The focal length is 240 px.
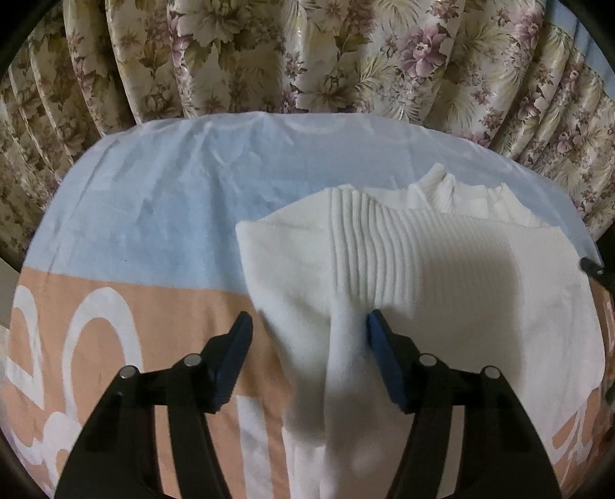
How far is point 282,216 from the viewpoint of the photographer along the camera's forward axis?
0.168 metres

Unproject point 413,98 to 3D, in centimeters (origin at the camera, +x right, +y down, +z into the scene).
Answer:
(20.2, -29.6, 35.0)

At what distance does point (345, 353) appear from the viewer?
102 mm

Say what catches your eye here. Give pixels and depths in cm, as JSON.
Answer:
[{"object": "white garment", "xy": [404, 276], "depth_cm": 14.0}]

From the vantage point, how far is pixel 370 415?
0.089 metres

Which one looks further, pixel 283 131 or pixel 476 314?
pixel 283 131

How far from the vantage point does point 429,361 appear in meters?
0.072

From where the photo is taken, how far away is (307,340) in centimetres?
10.8

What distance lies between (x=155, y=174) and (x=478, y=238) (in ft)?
1.031

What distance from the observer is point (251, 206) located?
0.180 metres

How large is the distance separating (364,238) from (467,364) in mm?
111

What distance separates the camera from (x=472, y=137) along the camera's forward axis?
0.412 metres

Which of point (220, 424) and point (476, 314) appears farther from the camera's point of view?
point (476, 314)

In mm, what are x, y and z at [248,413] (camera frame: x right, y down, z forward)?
(-34, 91, 108)

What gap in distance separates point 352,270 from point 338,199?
0.058 m

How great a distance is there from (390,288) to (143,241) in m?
0.185

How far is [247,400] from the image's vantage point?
4.40 inches

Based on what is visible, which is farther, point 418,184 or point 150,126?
point 150,126
